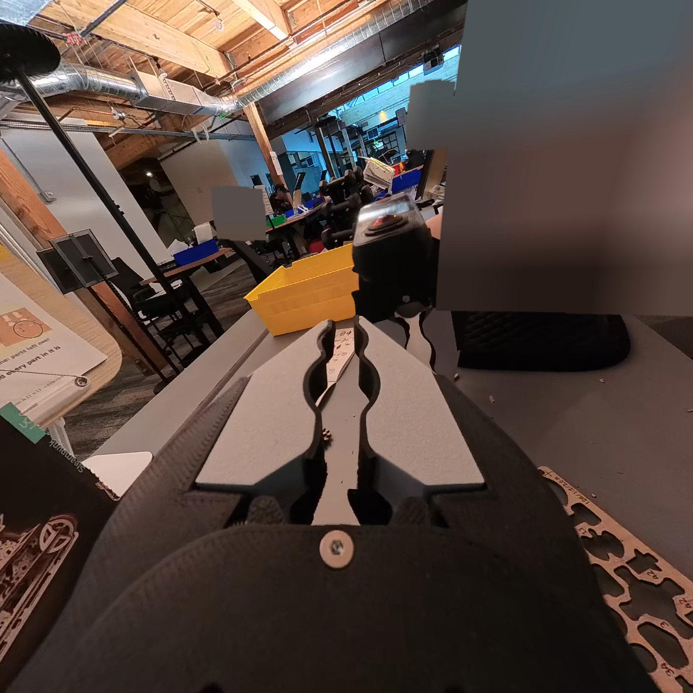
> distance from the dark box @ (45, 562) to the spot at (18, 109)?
587.6 centimetres
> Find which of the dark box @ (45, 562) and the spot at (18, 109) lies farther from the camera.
the spot at (18, 109)
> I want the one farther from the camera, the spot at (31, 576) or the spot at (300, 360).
the spot at (31, 576)
